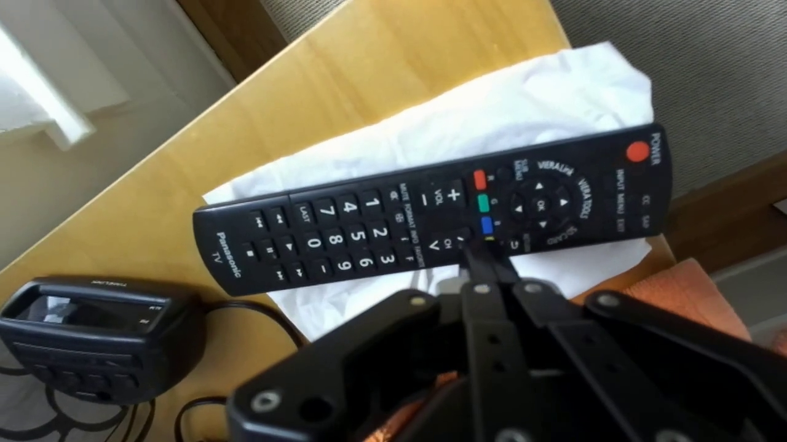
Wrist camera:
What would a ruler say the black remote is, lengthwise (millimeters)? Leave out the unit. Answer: 213
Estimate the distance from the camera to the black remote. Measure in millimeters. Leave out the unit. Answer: 186
